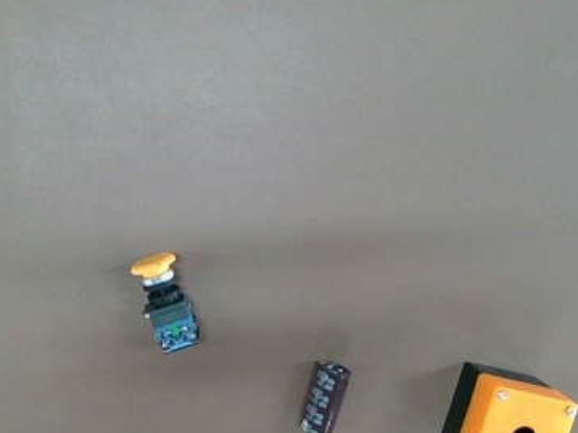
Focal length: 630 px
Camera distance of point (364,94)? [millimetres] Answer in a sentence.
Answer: Point (364,94) is at a depth of 537 mm.
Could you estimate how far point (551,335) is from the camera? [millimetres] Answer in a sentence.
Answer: Measured from the camera, point (551,335) is 582 mm away.
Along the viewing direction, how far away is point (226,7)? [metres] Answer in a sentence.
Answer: The depth of point (226,7) is 0.515 m.
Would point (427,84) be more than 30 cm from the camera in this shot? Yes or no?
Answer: yes
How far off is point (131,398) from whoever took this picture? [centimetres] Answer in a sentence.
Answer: The z-distance from the camera to point (131,398) is 53.7 cm.
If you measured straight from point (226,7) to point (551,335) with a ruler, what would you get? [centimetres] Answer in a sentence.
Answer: The real-world distance between point (226,7) and point (551,335) is approximately 40.2 cm.
